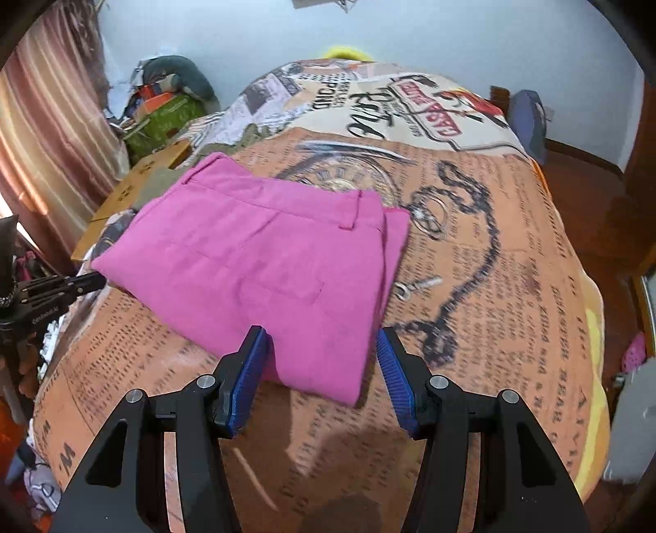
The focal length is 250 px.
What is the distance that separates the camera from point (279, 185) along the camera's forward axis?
0.683 ft

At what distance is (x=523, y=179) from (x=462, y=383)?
0.245m

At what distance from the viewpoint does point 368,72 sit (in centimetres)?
47.9

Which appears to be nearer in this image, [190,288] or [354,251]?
[190,288]

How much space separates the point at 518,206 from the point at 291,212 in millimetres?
220

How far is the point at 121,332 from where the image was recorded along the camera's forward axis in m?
0.134

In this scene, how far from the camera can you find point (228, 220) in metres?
0.177

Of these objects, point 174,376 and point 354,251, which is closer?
point 174,376

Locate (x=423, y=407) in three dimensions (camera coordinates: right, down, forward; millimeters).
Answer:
(32, 42, 66)

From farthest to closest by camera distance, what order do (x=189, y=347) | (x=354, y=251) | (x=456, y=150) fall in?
(x=456, y=150), (x=354, y=251), (x=189, y=347)

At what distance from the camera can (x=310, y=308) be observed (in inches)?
5.43

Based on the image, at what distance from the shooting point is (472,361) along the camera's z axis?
0.127 m

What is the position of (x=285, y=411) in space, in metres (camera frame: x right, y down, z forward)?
(-0.018, 0.071, 0.114)

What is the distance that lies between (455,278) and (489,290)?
0.029 meters

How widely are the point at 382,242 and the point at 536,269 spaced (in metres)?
0.138

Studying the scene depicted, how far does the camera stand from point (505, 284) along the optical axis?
0.153m

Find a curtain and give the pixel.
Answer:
[45,144]

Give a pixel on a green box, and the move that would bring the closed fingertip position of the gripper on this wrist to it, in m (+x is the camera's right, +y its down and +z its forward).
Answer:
[164,119], offset (-0.950, -0.967, 0.989)

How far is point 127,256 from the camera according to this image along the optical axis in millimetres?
151
